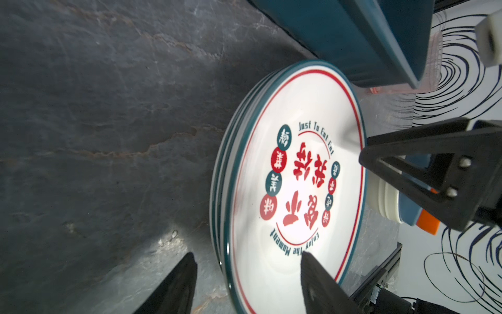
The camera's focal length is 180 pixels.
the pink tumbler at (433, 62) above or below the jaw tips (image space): Above.
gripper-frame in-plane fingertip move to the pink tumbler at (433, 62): Right by 25.1 centimetres, then up by 9.2 centimetres.
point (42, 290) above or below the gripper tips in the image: Below.
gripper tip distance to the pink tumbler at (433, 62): 33.5 centimetres.
